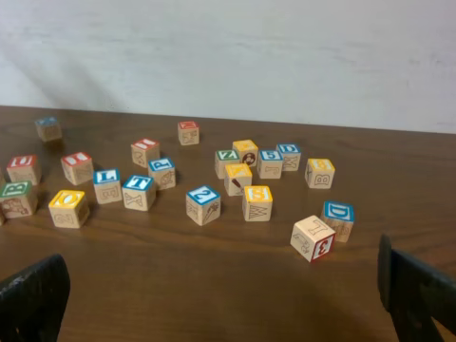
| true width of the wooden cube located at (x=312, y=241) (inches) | 2 |
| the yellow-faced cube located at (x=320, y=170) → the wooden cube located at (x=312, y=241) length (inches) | 5 |
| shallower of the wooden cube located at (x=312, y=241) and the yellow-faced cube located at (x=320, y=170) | wooden cube |
